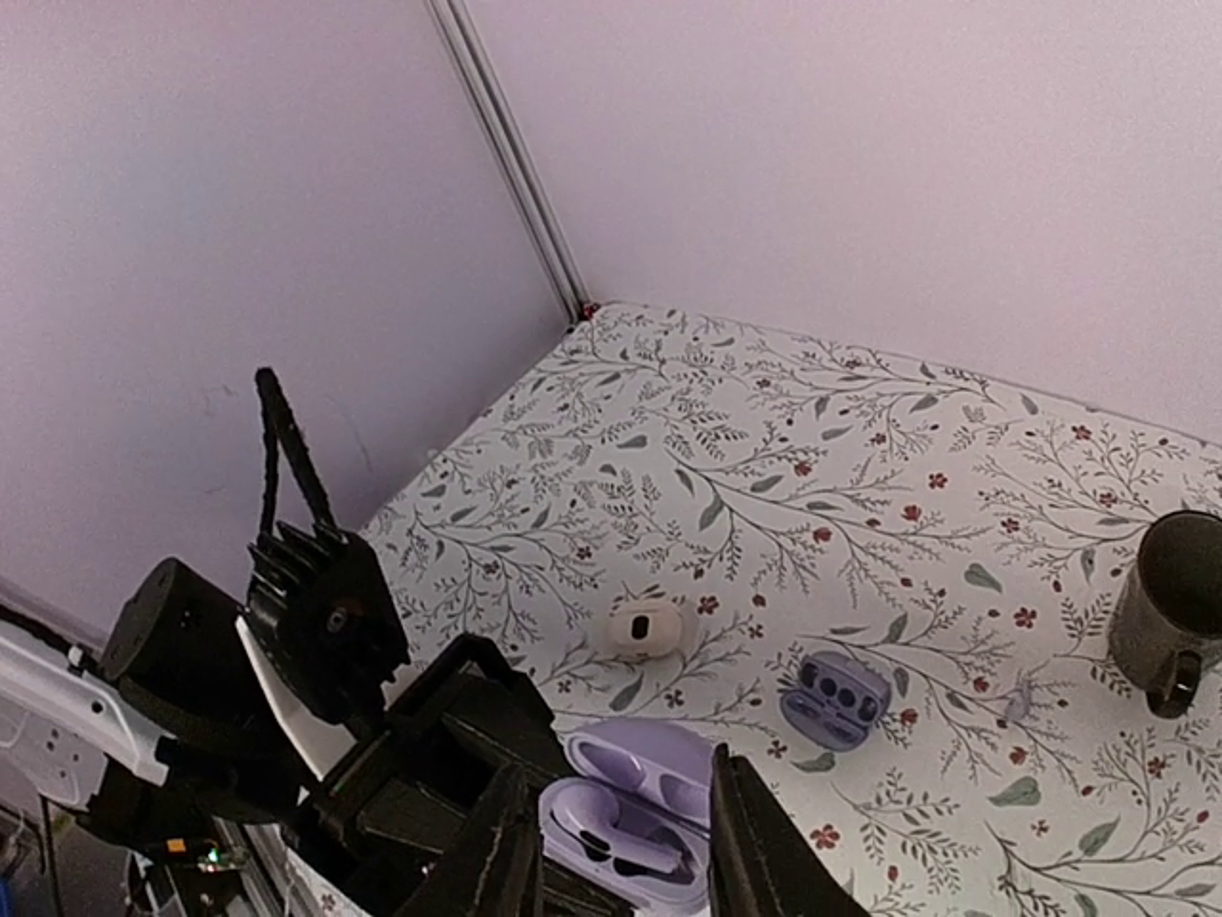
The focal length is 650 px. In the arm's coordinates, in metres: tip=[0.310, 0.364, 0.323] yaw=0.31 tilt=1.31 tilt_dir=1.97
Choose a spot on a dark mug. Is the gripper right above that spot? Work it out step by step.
Dark mug: pixel (1165, 635)
Going straight down, the gripper lands at: (702, 858)
Offset right in the picture ≈ 0.239 m
Offset up in the picture ≈ 0.091 m
Picture right, in the arm's axes = (cos(yaw), sin(yaw)) = (cos(0.31), sin(0.31)) = (0.952, 0.305)
Picture up, in the arm's axes = (-sin(yaw), cos(yaw)) = (-0.305, 0.952)
Move = offset right × picture right + offset up × picture up = 0.239 × (0.952, 0.305) + 0.091 × (-0.305, 0.952) = (0.200, 0.160) m
New position = tip + move = (0.310, 0.364) + (0.200, 0.160) = (0.510, 0.524) m
Length of the move = √(0.200² + 0.160²) = 0.256 m
Lined up (within 0.02 m)? 0.256 ≥ 0.02, so no
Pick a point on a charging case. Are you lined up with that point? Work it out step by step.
Charging case: pixel (652, 763)
Going straight down, the gripper lands at: (702, 858)
Offset right in the picture ≈ -0.007 m
Offset up in the picture ≈ 0.021 m
Picture right, in the arm's axes = (cos(yaw), sin(yaw)) = (cos(0.31), sin(0.31)) = (0.952, 0.305)
Picture up, in the arm's axes = (-sin(yaw), cos(yaw)) = (-0.305, 0.952)
Move = offset right × picture right + offset up × picture up = -0.007 × (0.952, 0.305) + 0.021 × (-0.305, 0.952) = (-0.013, 0.018) m
New position = tip + move = (0.310, 0.364) + (-0.013, 0.018) = (0.297, 0.382) m
Length of the move = √((-0.013)² + 0.018²) = 0.022 m
Lined up (within 0.02 m)? 0.022 ≥ 0.02, so no
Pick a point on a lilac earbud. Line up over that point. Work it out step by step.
Lilac earbud: pixel (583, 810)
Going straight down, the gripper lands at: (702, 858)
Offset right in the picture ≈ -0.024 m
Offset up in the picture ≈ 0.012 m
Picture right, in the arm's axes = (cos(yaw), sin(yaw)) = (cos(0.31), sin(0.31)) = (0.952, 0.305)
Picture up, in the arm's axes = (-sin(yaw), cos(yaw)) = (-0.305, 0.952)
Move = offset right × picture right + offset up × picture up = -0.024 × (0.952, 0.305) + 0.012 × (-0.305, 0.952) = (-0.027, 0.004) m
New position = tip + move = (0.310, 0.364) + (-0.027, 0.004) = (0.283, 0.368) m
Length of the move = √((-0.027)² + 0.004²) = 0.027 m
Lined up to begin with (within 0.02 m)? 0.027 ≥ 0.02, so no
